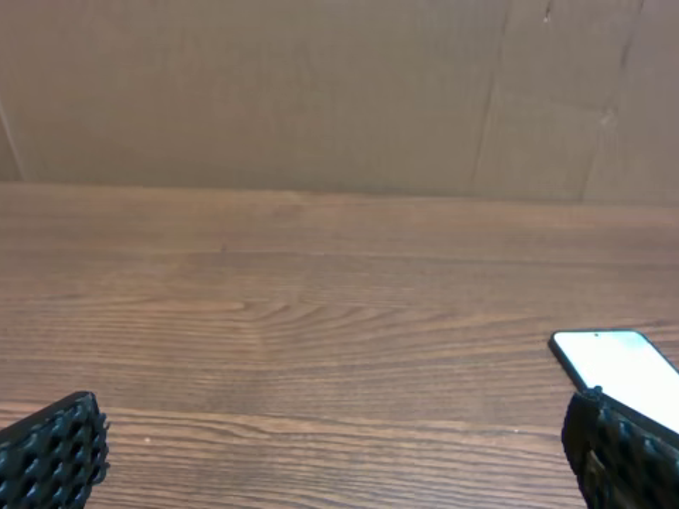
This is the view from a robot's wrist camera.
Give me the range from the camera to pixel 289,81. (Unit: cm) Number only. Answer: 56.3
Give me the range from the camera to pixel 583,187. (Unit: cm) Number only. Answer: 61.8
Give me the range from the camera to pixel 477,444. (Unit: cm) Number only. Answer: 28.7
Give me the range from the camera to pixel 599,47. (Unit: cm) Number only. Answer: 53.1
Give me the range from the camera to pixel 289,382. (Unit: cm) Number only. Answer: 32.4
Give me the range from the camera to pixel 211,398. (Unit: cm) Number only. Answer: 30.9
